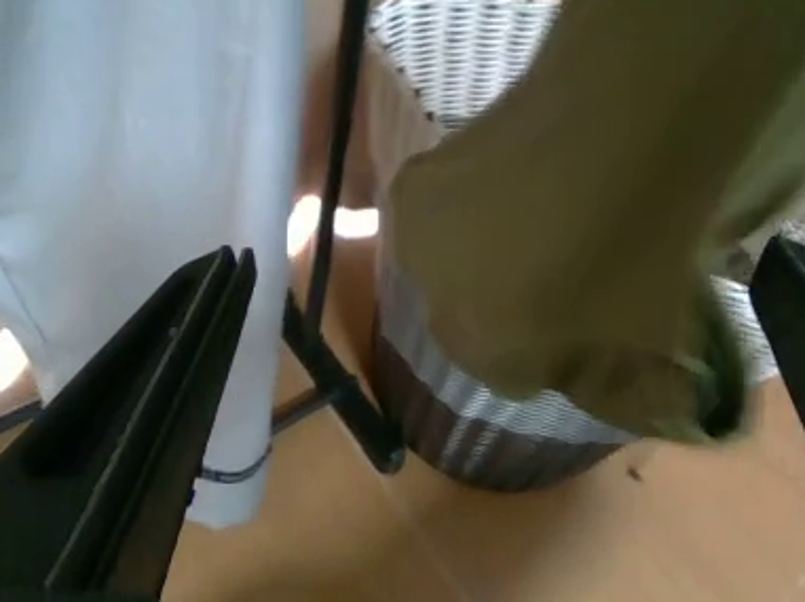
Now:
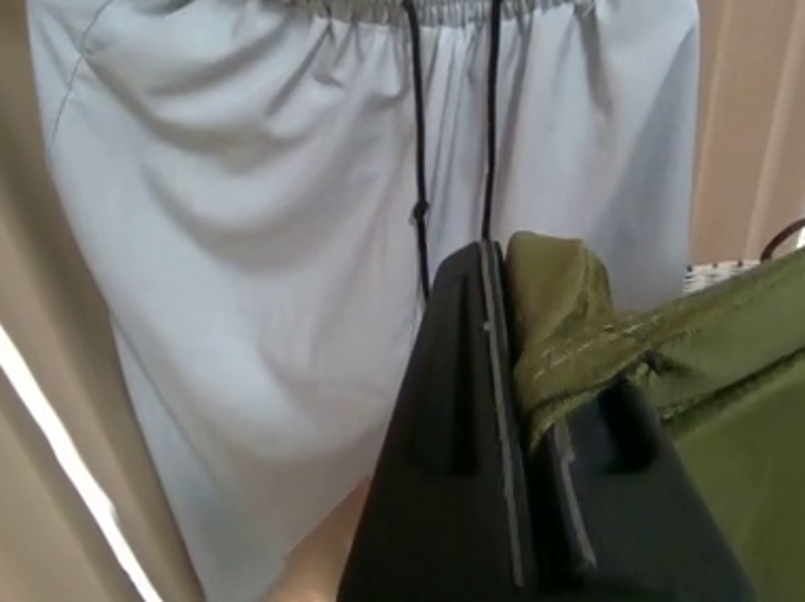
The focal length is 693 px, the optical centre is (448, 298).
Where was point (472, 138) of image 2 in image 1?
out of view
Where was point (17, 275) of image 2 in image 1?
out of view
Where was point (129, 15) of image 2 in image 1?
out of view
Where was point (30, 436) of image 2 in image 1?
out of view
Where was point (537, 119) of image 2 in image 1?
out of view
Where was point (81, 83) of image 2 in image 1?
out of view
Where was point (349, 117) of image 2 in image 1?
out of view
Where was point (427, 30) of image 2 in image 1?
out of view
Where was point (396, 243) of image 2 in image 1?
out of view
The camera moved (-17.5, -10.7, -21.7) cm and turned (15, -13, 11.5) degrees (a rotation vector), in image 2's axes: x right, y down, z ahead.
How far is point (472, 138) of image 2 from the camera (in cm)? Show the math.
Same point in image 1: out of view, so can't triangulate
Depth by eye ≈ 39.0 cm
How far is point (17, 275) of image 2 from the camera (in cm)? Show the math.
Same point in image 1: out of view, so can't triangulate
Depth by eye ≈ 49.7 cm
